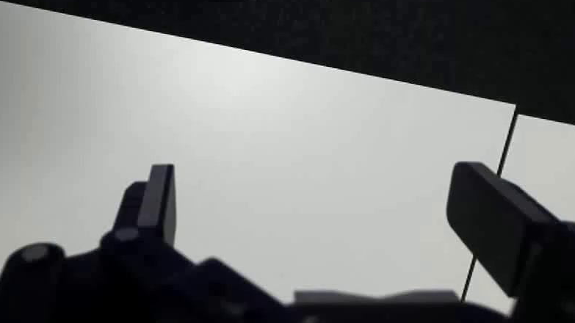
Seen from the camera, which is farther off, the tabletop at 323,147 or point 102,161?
the tabletop at 323,147
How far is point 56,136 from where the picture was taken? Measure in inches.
approx. 17.6 inches
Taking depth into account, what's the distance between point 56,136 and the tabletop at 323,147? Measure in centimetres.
approx. 27.9 centimetres
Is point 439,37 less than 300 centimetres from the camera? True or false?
true
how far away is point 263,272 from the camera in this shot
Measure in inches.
approx. 22.5 inches
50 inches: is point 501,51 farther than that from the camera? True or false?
true
